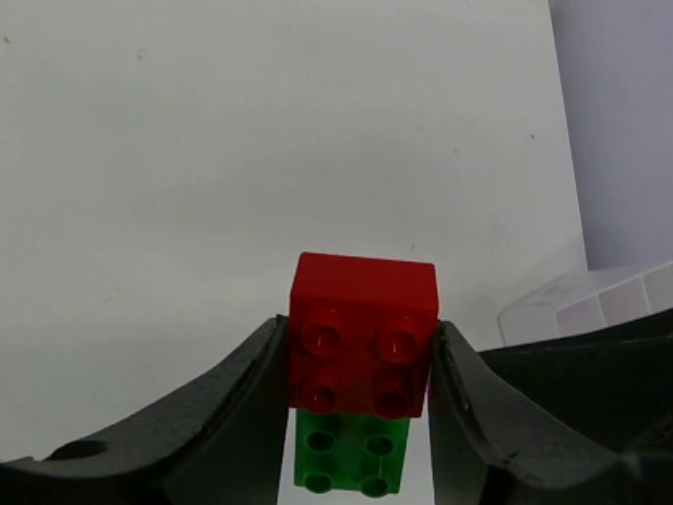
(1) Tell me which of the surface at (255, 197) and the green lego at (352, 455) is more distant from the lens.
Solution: the surface at (255, 197)
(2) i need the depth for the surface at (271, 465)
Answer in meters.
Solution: roughly 0.118 metres
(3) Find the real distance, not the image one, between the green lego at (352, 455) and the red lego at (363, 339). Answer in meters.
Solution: roughly 0.049 metres
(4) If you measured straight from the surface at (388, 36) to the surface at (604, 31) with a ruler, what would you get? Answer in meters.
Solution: roughly 0.328 metres
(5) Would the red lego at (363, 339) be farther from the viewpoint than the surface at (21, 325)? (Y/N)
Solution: N
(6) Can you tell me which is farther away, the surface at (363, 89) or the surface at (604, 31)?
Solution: the surface at (604, 31)
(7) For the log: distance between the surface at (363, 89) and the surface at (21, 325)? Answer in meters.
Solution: roughly 0.334 metres
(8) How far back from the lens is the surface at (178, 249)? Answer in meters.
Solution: roughly 0.446 metres
